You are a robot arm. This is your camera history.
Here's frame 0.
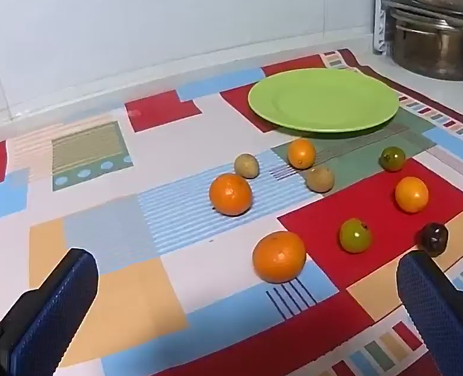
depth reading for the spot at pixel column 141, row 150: 18.3 inches
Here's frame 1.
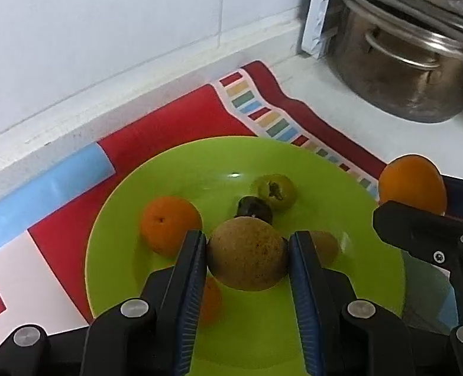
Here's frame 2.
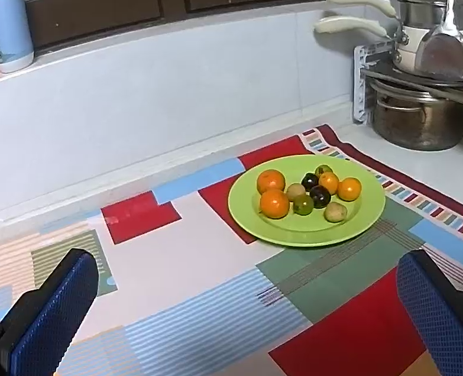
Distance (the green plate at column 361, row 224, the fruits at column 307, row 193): 4.3 inches
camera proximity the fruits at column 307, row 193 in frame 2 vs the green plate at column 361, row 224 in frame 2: The green plate
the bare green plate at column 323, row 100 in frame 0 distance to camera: 20.5 inches
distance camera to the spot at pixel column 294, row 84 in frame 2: 25.1 inches
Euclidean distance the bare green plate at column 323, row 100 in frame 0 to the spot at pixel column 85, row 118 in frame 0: 14.5 inches
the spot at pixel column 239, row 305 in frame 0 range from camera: 10.5 inches
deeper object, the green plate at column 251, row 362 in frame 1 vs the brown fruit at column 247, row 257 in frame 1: The green plate
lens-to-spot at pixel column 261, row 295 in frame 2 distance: 15.3 inches
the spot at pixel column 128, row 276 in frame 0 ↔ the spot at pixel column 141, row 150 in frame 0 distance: 8.4 inches
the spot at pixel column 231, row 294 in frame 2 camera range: 15.5 inches
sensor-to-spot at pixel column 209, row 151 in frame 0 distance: 17.6 inches
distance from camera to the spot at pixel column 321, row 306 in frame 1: 3.2 inches
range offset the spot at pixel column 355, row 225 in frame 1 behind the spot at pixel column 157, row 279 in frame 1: 6.7 inches
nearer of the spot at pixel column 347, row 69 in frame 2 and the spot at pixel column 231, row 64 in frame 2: The spot at pixel column 231, row 64 in frame 2
